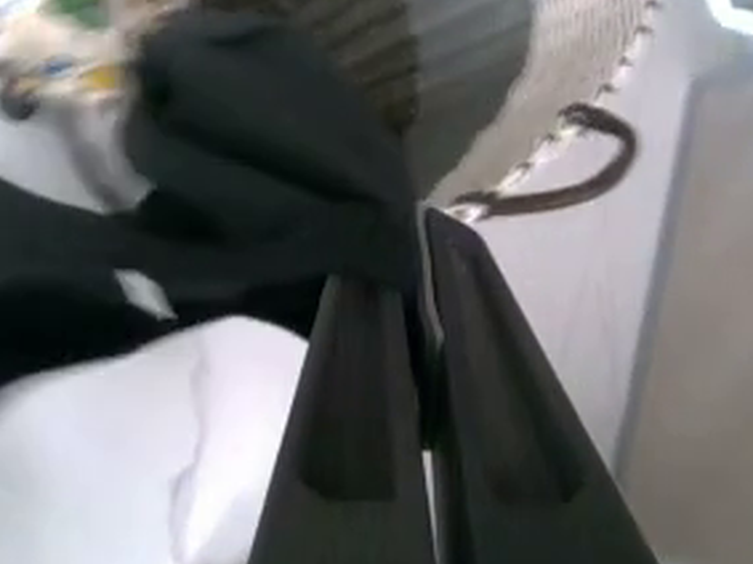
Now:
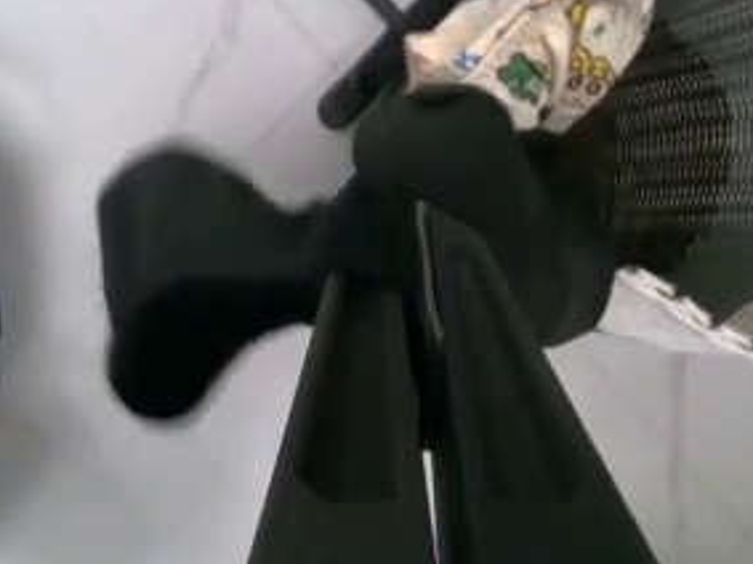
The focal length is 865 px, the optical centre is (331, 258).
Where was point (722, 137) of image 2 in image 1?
[405, 27]
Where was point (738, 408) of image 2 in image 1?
[511, 277]
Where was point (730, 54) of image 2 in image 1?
out of view
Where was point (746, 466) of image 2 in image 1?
[534, 328]
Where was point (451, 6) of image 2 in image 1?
out of view
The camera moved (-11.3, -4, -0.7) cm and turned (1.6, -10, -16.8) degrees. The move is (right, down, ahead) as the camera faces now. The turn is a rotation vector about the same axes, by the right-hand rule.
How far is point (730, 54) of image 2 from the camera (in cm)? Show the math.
In image 1: out of view, so can't triangulate
Estimated depth: about 86.4 cm
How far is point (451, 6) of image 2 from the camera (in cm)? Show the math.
In image 1: out of view, so can't triangulate
Estimated depth: about 94.2 cm
